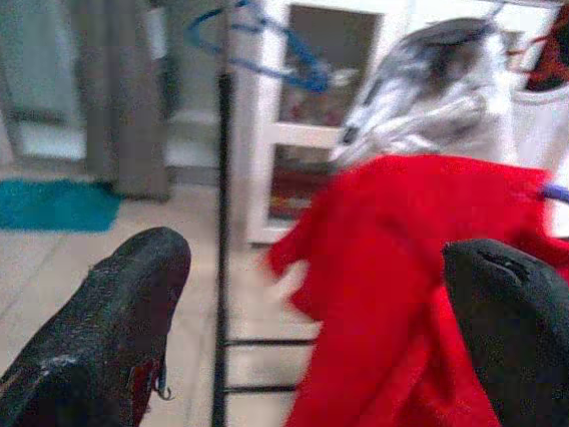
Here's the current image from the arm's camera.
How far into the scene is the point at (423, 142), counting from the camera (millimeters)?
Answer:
632 mm
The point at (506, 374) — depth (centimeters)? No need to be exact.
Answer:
7 cm
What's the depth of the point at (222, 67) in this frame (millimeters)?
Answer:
617 mm
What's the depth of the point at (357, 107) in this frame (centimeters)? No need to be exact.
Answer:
75 cm
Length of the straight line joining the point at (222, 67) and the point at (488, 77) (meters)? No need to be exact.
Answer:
0.39 m
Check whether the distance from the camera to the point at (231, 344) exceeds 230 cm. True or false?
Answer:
False
